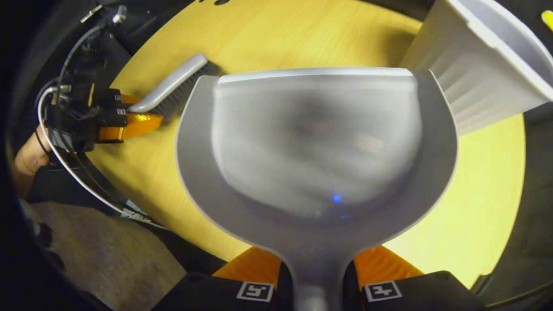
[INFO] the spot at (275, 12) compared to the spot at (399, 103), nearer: the spot at (399, 103)
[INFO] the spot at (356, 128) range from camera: 0.152 m
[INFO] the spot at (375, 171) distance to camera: 0.143 m
